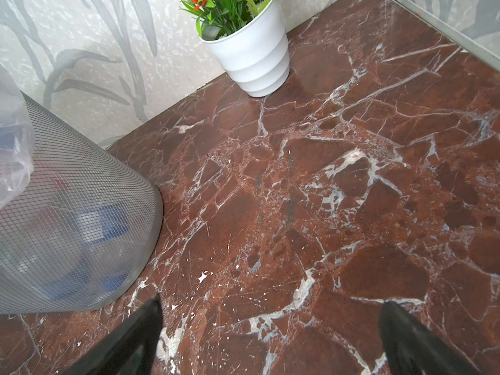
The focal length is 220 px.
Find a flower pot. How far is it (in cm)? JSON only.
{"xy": [250, 53], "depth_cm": 31.2}
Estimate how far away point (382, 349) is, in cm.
18.1
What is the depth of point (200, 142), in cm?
40.9
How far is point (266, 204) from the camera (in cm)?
29.0
